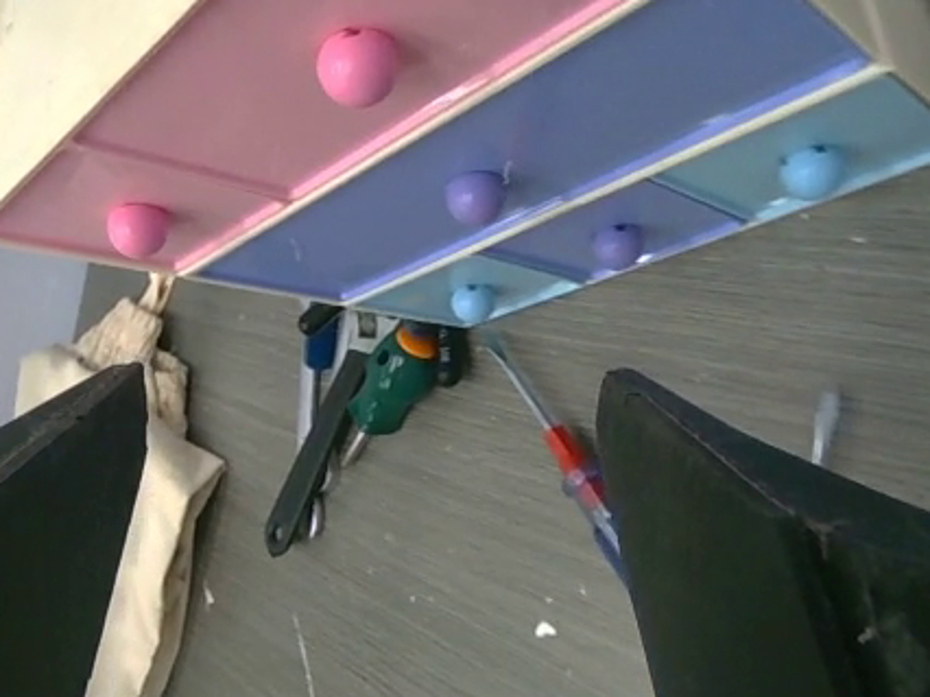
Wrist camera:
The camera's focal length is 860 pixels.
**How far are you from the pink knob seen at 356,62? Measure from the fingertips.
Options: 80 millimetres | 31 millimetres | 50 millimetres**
80 millimetres

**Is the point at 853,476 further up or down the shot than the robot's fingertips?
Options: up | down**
down

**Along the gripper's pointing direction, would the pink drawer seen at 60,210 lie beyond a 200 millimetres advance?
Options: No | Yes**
No

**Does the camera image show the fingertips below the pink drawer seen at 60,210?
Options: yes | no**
yes

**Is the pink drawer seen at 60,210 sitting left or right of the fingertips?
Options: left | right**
left

